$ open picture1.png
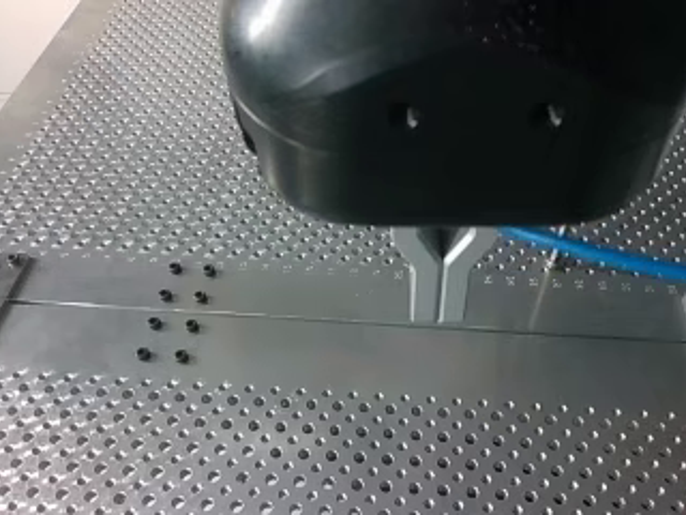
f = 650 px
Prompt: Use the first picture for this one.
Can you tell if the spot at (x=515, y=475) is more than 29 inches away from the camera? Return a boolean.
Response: False

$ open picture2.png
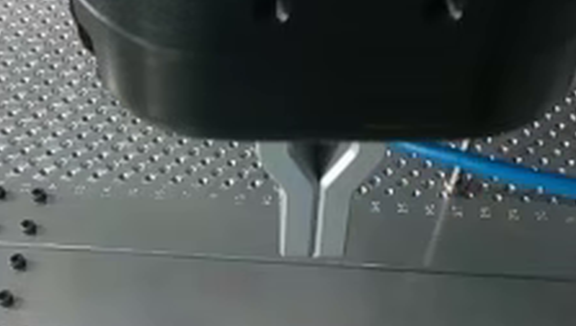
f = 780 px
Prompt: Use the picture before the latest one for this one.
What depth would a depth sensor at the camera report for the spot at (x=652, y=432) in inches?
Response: About 18.3 inches from the camera.

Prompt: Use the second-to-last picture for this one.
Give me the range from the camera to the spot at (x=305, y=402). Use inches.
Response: Close to 19.5 inches.

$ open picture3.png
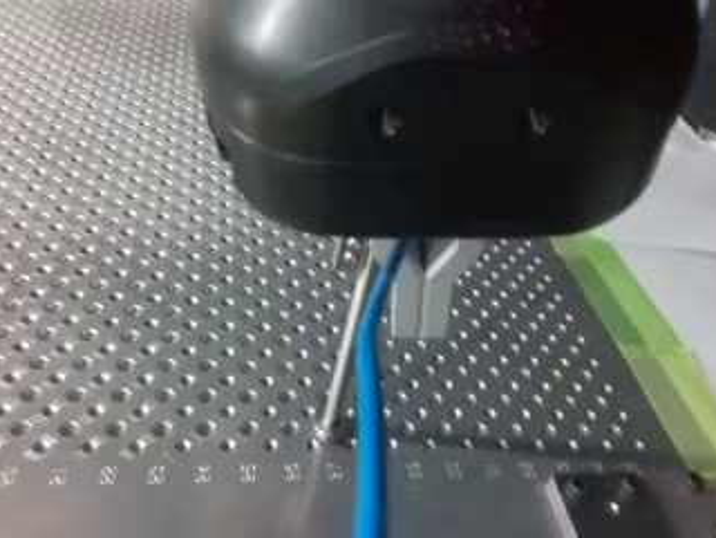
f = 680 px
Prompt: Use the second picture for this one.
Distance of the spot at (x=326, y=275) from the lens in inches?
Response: That's 21.1 inches.

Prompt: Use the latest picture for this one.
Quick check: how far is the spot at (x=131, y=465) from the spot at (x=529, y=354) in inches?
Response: They're about 9.2 inches apart.

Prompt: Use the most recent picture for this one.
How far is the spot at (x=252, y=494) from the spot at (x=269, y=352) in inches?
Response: approx 3.5 inches

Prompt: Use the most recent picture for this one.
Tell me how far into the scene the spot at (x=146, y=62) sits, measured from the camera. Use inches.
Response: Roughly 24.4 inches.

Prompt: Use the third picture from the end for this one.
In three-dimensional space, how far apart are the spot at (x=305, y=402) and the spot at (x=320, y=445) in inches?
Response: It comes to 1.4 inches.

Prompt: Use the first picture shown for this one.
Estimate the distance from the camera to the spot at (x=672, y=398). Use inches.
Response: The camera is 19.1 inches from the spot at (x=672, y=398).

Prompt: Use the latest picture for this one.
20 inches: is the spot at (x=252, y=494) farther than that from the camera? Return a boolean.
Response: False

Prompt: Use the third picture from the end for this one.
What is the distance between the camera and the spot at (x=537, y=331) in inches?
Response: Its depth is about 20.9 inches.

